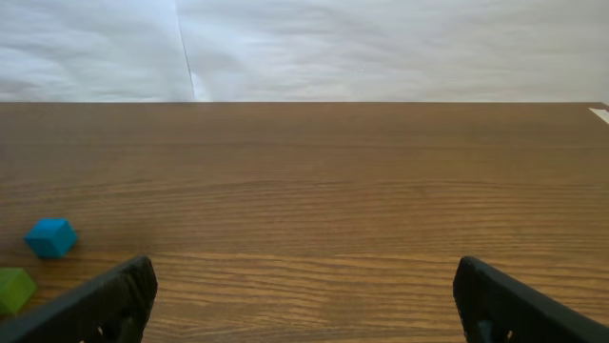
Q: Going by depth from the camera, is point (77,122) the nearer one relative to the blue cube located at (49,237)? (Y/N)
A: N
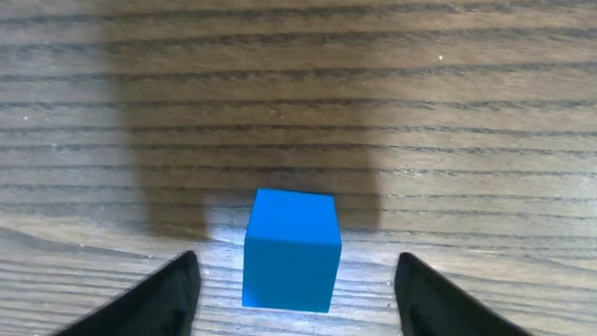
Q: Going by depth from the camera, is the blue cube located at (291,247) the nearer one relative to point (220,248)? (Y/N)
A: Y
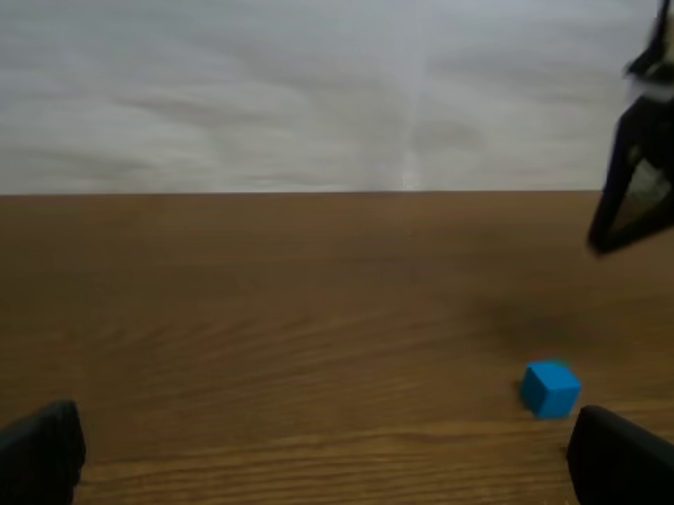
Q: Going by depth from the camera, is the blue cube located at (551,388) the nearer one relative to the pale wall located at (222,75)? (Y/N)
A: Y
